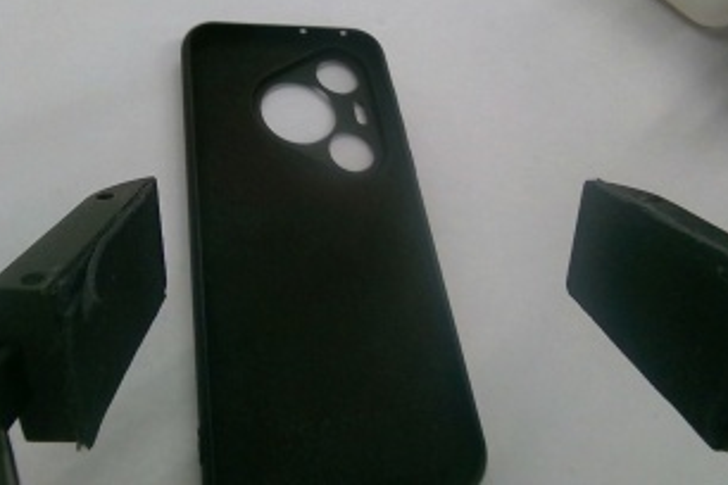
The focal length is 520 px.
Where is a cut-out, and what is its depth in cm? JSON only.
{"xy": [298, 115], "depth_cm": 19.8}
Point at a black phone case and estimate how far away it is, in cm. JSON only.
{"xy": [336, 405], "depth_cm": 14.8}
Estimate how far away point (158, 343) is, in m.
0.15
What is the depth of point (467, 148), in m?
0.21
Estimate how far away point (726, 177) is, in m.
0.24
